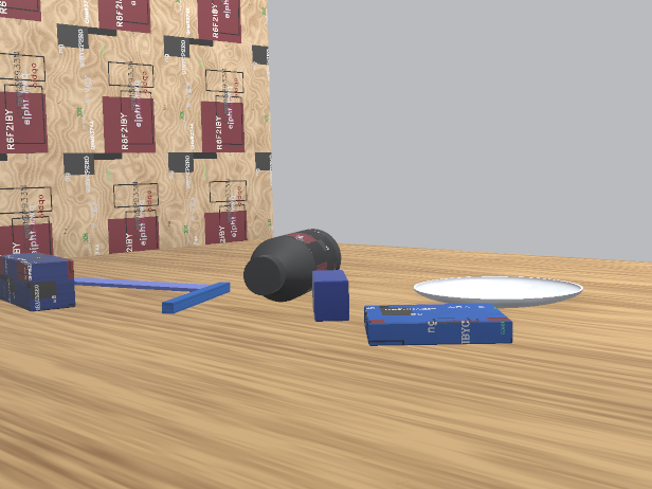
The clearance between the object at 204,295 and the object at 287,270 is 4.0 centimeters.
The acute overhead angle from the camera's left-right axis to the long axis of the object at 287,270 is 74°.
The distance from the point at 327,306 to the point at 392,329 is 9.6 centimeters.
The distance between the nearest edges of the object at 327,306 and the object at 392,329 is 2.2 centimeters.
